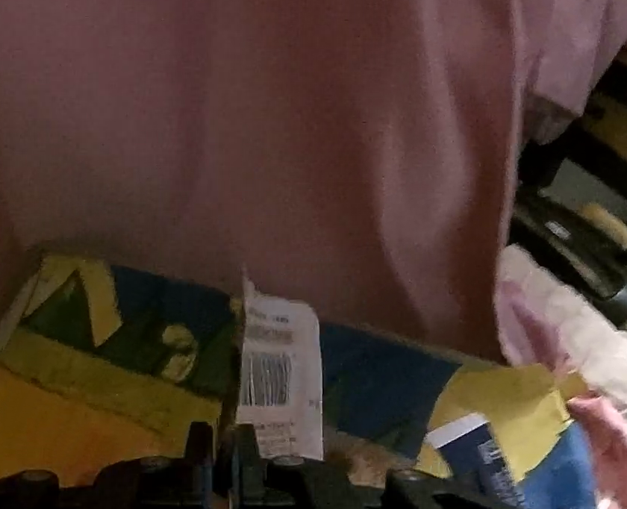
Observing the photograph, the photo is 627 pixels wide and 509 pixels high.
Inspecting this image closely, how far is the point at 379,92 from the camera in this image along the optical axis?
10.99 inches

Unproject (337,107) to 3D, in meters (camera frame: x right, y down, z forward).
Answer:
(0.015, -0.082, 0.301)

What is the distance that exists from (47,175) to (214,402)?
155mm

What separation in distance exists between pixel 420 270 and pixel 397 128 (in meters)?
0.102

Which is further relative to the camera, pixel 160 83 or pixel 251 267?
pixel 251 267

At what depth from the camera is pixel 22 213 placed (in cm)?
27.9

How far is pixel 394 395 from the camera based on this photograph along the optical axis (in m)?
0.337

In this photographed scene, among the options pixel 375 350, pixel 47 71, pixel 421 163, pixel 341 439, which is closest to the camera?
pixel 47 71

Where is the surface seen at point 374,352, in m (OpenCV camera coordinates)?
(0.039, 0.060, 0.341)

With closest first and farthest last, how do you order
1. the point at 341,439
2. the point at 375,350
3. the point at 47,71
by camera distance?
1. the point at 47,71
2. the point at 341,439
3. the point at 375,350

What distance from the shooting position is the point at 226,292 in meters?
0.338

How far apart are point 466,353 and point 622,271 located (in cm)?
24.4

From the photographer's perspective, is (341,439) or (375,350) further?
(375,350)

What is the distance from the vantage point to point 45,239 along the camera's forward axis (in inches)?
11.77

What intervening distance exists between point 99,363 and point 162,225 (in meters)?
0.095

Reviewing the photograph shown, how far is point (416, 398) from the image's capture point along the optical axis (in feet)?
1.120

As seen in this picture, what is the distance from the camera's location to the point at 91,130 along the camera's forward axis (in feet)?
0.880

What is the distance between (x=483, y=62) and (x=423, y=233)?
11.1cm

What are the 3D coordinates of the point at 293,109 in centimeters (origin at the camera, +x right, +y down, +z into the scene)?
(-1.0, -8.3, 30.9)

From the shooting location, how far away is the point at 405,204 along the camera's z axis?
32.2cm

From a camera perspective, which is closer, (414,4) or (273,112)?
(414,4)

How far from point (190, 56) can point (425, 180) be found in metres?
0.147

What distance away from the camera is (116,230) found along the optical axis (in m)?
0.320
